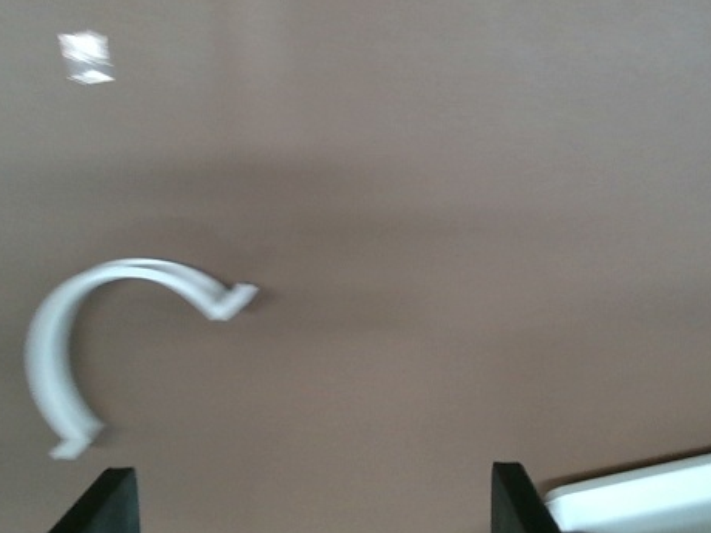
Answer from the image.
white curved clip position in the image ... 50,360
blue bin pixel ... Blue bin not visible.
